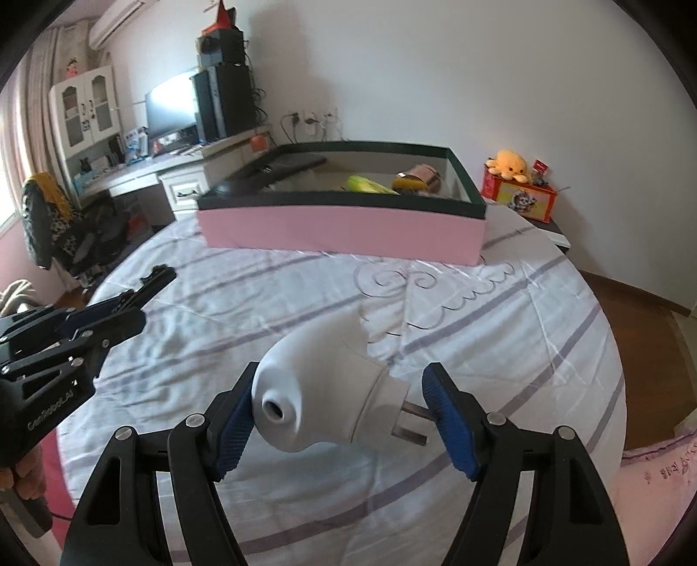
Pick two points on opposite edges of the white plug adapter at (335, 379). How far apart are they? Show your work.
True size ≈ 5.0 cm
Edges: (252, 384), (391, 376)
Apparent size = √((391 − 252)² + (384 − 376)²) = 139 px
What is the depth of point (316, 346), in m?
0.087
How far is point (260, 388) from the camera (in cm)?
8.7
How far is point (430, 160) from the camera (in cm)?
36.0
